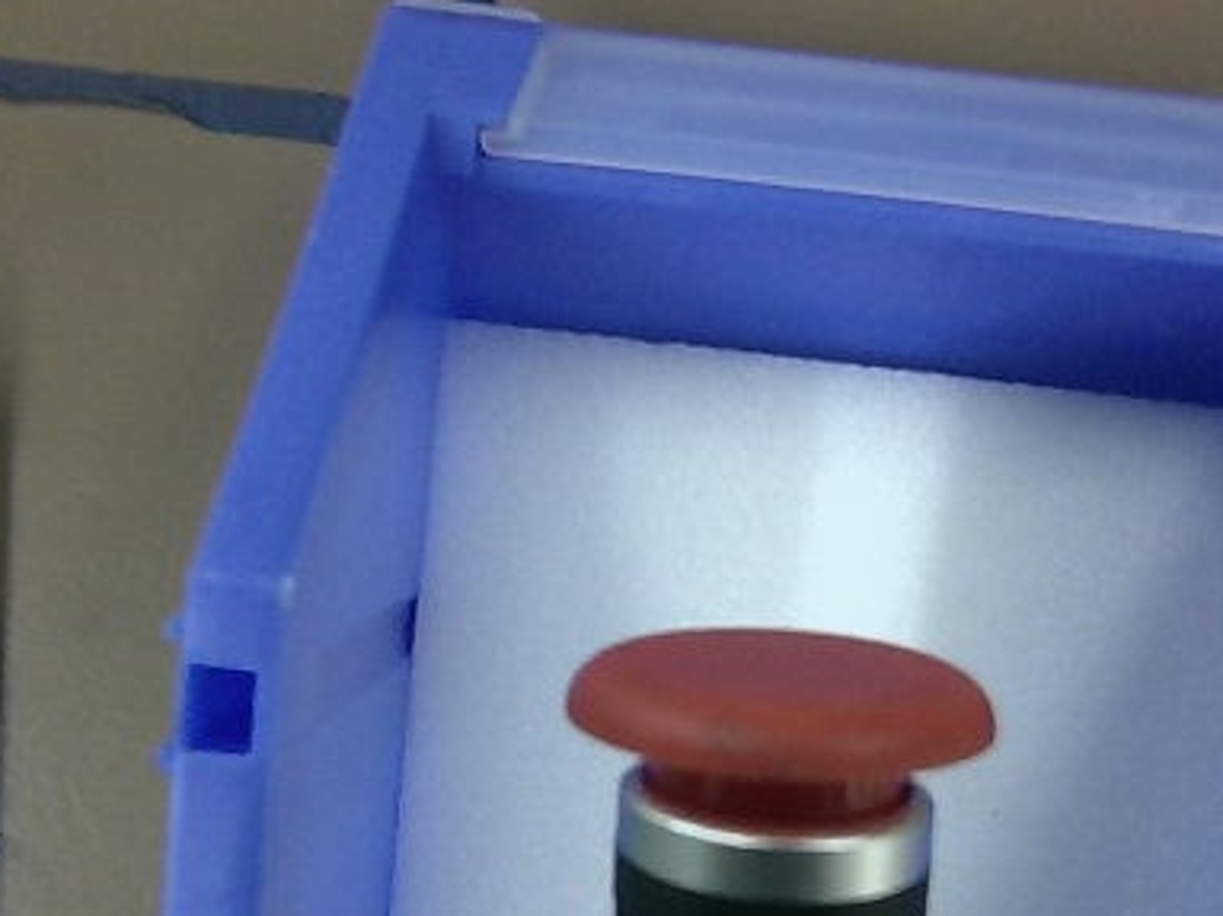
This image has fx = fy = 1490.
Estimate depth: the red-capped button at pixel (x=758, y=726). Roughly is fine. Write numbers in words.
One hundred thirty-six millimetres

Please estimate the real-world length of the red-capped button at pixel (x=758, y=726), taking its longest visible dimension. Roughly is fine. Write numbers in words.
Forty millimetres

